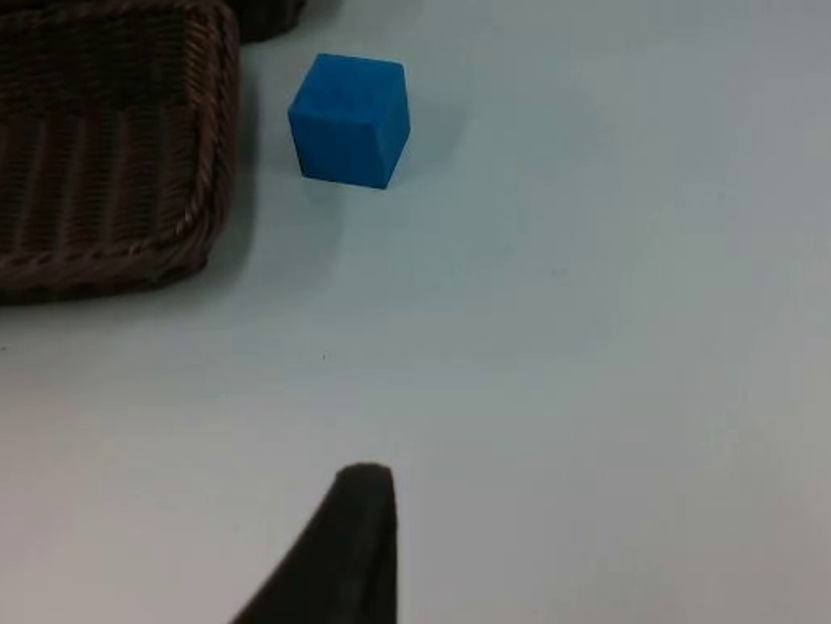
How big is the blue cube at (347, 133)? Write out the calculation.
Actual span ≈ 6.6 cm
Opposite edges: (340, 181), (358, 59)
Span in the image = √((358 - 340)² + (181 - 59)²) = 123 px
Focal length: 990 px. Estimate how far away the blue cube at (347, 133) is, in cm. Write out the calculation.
Distance = focal length · actual span / span in the image = 990 · 6.6 / 123 = 53.1 cm
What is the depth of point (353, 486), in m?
0.109
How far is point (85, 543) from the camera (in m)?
0.418
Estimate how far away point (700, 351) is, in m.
0.457
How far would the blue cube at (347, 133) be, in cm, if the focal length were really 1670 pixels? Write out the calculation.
Distance = focal length · actual span / span in the image = 1670 · 6.6 / 123 = 89.6 cm
